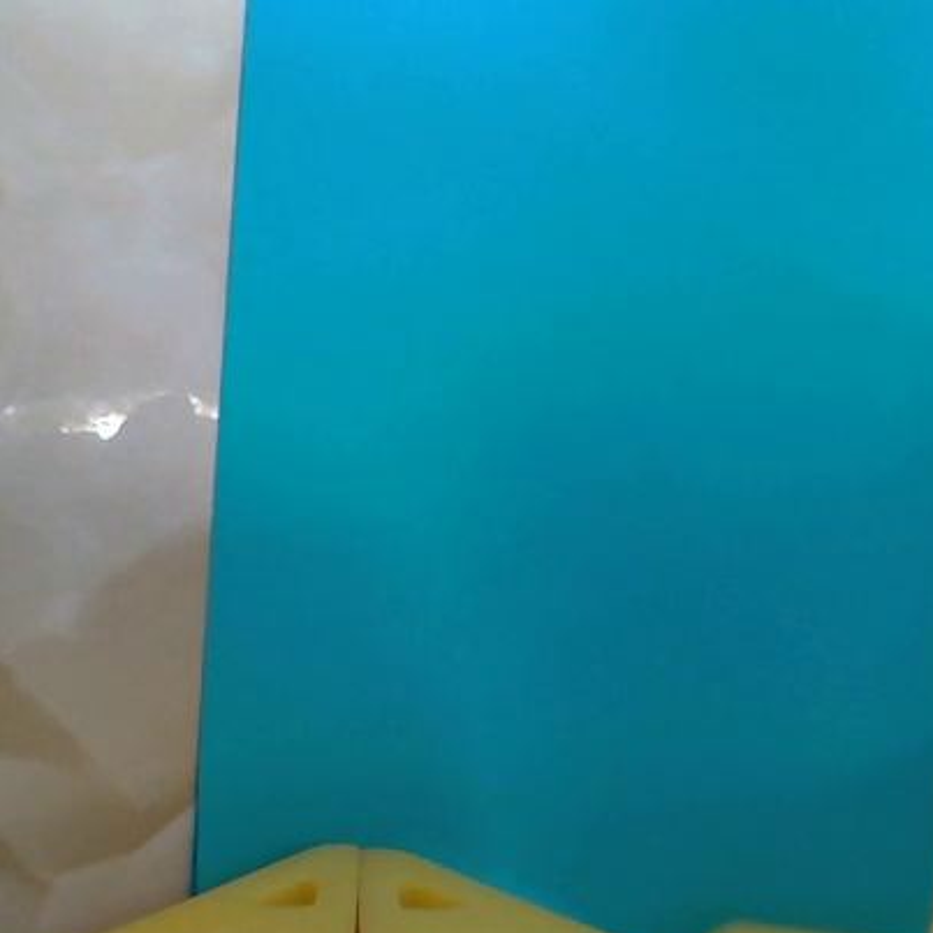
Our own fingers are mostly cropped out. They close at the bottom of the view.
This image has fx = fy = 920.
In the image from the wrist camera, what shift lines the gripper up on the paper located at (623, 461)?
2.7cm right, 4.0cm up
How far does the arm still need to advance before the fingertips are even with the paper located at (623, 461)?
2.1cm
